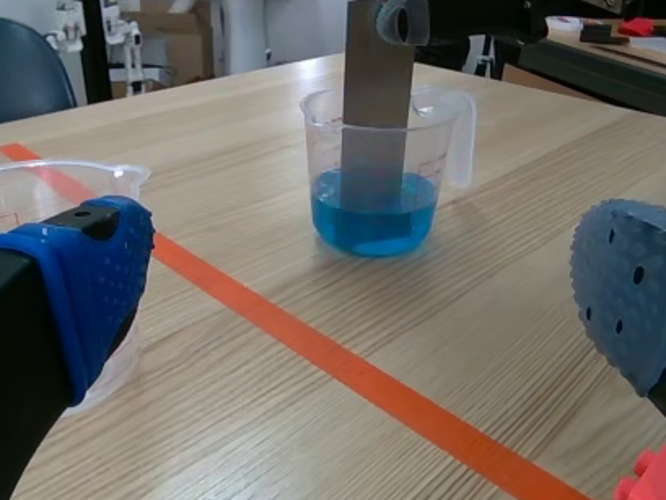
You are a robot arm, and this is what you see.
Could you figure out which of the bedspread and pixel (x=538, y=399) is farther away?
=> not in this picture
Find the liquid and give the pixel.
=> (x=373, y=212)
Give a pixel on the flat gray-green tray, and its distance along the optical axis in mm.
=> flat gray-green tray not visible
